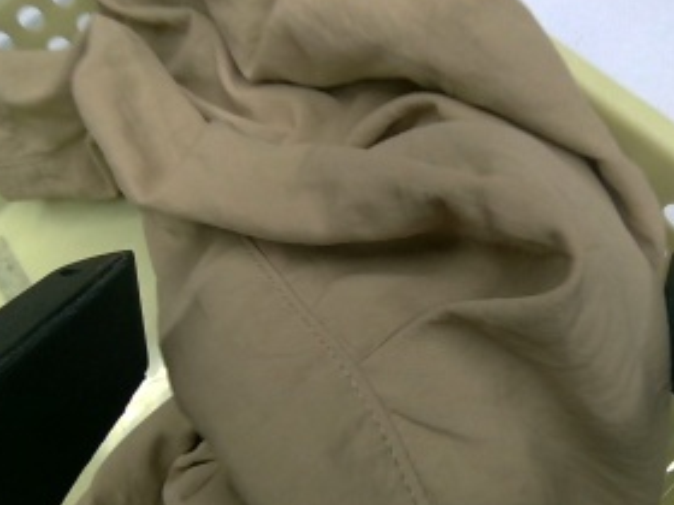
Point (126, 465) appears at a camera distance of 13.6 centimetres.
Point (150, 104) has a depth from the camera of 13.4 centimetres.
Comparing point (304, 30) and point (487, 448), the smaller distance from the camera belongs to point (487, 448).
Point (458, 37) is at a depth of 10.3 centimetres.
